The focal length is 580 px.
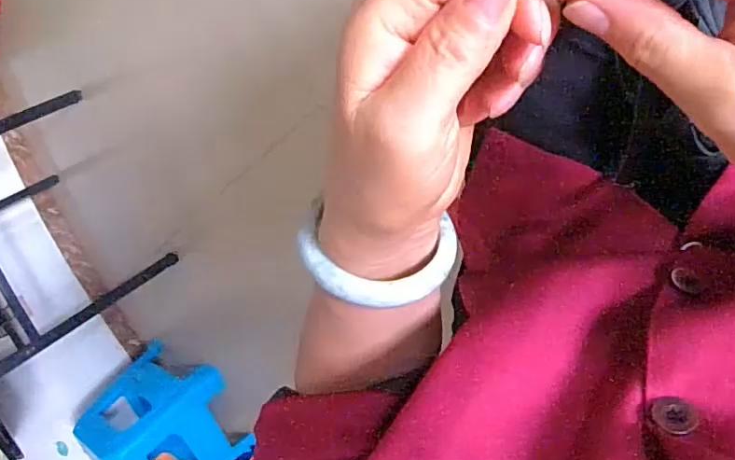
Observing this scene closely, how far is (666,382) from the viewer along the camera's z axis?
0.203 meters

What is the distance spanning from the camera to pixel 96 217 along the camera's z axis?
1831 mm

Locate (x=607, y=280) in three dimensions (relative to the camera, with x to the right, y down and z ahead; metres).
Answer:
(0.119, 0.030, 0.275)

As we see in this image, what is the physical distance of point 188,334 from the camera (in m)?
1.829

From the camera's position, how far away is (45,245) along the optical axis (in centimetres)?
196.6

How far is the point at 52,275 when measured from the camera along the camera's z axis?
6.575 ft

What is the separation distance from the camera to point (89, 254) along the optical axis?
194.3 cm

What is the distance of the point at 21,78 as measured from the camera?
1725mm

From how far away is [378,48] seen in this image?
0.559 feet

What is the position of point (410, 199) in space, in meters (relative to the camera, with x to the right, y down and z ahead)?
(0.014, -0.010, 0.188)

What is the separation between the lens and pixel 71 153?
1.731 metres
